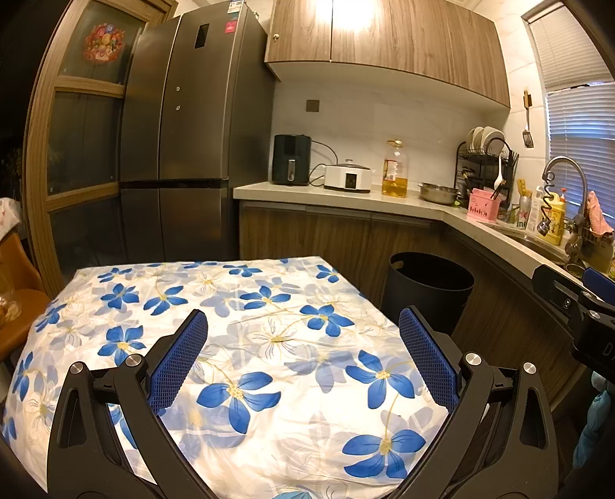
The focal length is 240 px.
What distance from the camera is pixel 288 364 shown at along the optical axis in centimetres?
31.2

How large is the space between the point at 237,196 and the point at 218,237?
0.207 meters

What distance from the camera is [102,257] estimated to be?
100.3 cm

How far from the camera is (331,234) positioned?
1075 millimetres

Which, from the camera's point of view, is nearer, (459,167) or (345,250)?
(345,250)

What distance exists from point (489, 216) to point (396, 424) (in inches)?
38.68

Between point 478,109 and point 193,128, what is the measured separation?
1.802m

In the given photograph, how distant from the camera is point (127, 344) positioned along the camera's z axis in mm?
268

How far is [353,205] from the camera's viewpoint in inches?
39.72

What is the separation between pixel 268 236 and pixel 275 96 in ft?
3.382

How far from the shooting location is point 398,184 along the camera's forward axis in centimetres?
126.9

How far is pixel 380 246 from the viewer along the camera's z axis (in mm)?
1063

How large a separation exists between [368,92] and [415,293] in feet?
4.736

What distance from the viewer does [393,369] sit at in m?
0.313

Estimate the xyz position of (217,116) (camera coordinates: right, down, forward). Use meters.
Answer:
(-0.376, -0.558, 0.826)

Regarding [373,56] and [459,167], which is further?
[459,167]

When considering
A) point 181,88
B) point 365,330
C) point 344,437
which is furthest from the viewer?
point 181,88

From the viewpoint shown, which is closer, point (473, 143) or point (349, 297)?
point (349, 297)

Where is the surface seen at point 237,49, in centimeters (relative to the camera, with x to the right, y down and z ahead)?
(-30.7, -89.2, 73.5)

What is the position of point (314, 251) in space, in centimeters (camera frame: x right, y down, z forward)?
(3.1, 0.8, 111.0)

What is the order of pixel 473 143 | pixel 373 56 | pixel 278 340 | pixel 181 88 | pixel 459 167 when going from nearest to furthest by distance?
1. pixel 278 340
2. pixel 181 88
3. pixel 373 56
4. pixel 473 143
5. pixel 459 167

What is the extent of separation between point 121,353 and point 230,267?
0.370 meters

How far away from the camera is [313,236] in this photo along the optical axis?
1089mm
